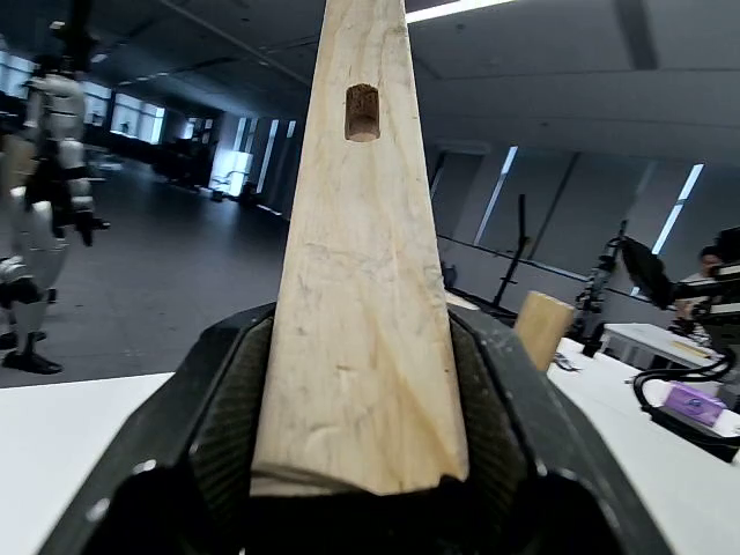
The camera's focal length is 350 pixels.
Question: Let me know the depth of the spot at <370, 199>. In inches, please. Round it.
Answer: 4 in

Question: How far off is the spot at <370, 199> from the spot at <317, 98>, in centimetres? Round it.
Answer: 4 cm

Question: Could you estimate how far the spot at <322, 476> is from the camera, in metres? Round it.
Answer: 0.06 m

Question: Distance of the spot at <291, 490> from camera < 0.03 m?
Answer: nope

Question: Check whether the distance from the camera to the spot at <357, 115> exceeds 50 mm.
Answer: yep

